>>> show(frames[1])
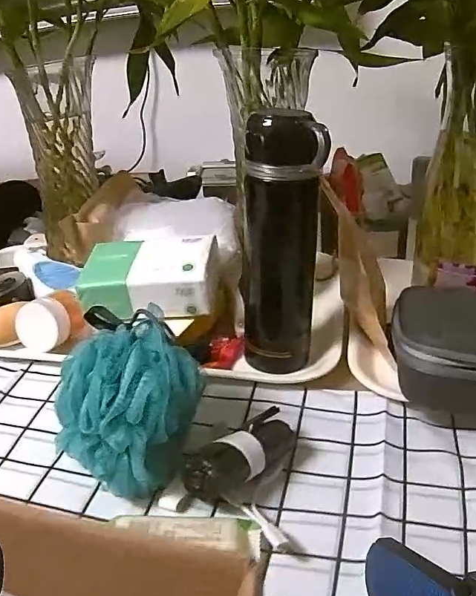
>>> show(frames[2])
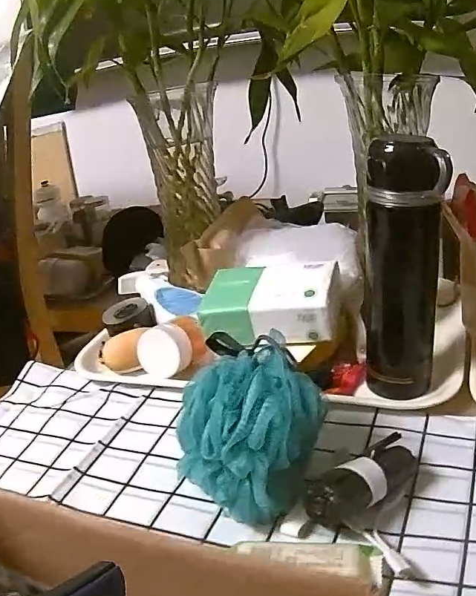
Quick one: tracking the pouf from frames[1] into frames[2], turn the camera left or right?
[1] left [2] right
2
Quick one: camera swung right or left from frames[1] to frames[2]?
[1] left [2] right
1
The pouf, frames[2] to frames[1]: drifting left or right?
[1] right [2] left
2
